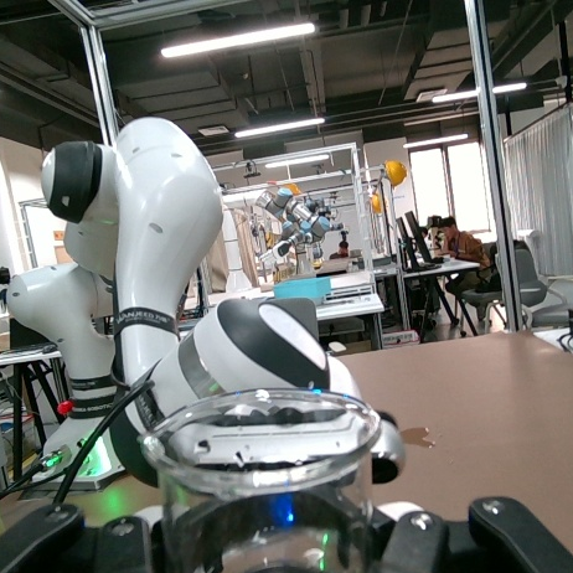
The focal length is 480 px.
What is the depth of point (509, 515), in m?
0.100
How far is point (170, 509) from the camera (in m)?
0.106
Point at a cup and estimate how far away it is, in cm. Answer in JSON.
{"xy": [273, 502], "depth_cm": 10.3}
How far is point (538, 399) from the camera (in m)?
0.932
